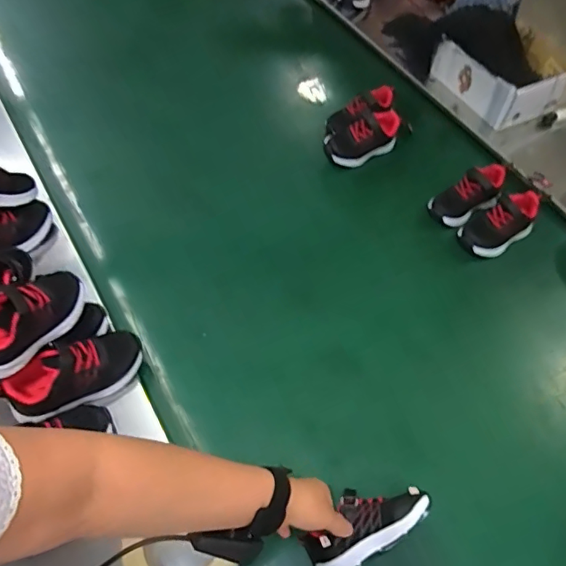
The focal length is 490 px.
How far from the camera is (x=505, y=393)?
72.5cm

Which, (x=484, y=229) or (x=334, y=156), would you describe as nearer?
(x=484, y=229)

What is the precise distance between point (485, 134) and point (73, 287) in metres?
0.855

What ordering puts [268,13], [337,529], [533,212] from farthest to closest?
[268,13] → [533,212] → [337,529]

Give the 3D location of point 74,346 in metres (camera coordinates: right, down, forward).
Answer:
(-0.263, 0.086, 0.632)

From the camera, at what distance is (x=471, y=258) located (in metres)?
0.848

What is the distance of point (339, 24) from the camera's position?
4.059ft

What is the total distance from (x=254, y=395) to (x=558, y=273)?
55.7 cm

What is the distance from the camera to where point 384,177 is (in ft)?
3.194

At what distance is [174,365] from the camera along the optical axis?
72.7 cm

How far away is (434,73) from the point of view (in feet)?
3.581

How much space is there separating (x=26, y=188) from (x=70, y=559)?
542 mm

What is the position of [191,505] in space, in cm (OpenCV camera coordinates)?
(-7.1, 17.6, 37.5)

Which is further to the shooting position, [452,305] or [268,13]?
[268,13]

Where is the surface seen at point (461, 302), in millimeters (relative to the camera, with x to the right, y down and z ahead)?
(299, 38, 817)

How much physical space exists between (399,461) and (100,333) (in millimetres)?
434

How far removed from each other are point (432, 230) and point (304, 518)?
57.0cm

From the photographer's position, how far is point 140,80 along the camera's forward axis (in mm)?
1631

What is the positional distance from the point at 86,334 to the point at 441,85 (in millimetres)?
879

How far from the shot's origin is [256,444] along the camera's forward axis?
64.4 centimetres

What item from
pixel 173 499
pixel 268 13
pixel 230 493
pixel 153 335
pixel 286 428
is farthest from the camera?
pixel 268 13

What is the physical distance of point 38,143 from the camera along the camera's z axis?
98.1 cm

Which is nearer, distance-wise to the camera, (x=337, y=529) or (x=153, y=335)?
(x=337, y=529)
